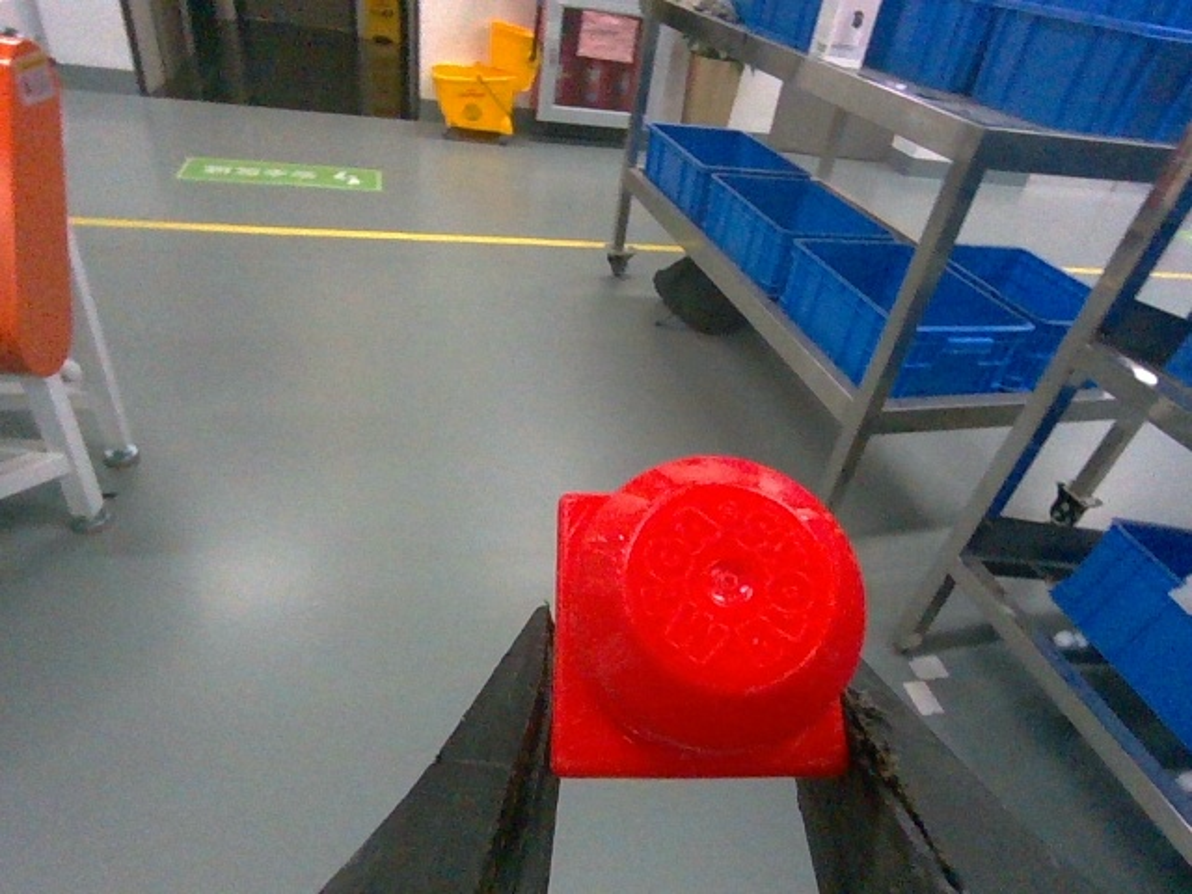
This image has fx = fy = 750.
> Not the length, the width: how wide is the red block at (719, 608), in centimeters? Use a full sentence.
For the red block at (719, 608), the width is 3.2 cm.
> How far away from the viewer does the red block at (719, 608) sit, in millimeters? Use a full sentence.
The distance between the lens and the red block at (719, 608) is 68 mm.
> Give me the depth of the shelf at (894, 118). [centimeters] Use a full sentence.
The distance between the lens and the shelf at (894, 118) is 130.2 cm.
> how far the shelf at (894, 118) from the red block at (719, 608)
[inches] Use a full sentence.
A straight line from the shelf at (894, 118) to the red block at (719, 608) would be 57.9 in long.
